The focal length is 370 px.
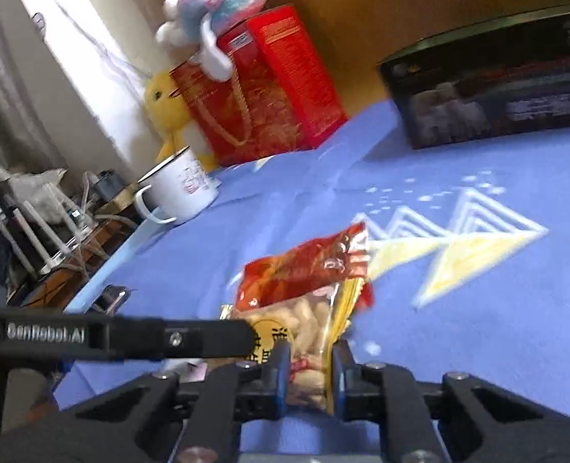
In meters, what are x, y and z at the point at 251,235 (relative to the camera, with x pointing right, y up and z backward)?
(-0.029, -0.003, -0.328)

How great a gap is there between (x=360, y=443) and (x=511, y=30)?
269 mm

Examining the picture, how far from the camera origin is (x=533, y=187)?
18.3 cm

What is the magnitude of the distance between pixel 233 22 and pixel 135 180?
0.484 meters

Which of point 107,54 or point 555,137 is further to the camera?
point 107,54

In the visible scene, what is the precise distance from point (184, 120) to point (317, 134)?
0.804 feet

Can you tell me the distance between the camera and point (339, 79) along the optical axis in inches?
21.04

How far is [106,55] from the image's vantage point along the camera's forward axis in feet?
2.460

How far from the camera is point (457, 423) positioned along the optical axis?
0.067 metres

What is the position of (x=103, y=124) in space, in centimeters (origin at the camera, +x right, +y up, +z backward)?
(-40.8, 24.5, -75.7)

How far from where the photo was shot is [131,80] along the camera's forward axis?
0.792 metres

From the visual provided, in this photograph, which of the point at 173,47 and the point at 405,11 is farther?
the point at 173,47

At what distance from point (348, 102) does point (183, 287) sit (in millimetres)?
372

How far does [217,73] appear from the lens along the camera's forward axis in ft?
1.508

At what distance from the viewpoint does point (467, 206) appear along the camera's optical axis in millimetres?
206

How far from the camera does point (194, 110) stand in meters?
0.577

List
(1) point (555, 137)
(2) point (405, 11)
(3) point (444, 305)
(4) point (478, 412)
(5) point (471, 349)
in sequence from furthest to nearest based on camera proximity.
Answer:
(2) point (405, 11)
(1) point (555, 137)
(3) point (444, 305)
(5) point (471, 349)
(4) point (478, 412)

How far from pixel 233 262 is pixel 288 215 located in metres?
0.063

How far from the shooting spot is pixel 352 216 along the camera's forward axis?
271 mm

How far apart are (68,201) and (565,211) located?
3.073 ft

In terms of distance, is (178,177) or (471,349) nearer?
(471,349)

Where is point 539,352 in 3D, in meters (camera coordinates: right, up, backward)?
(0.093, -0.043, -0.111)

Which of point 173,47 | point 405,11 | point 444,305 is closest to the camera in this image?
point 444,305
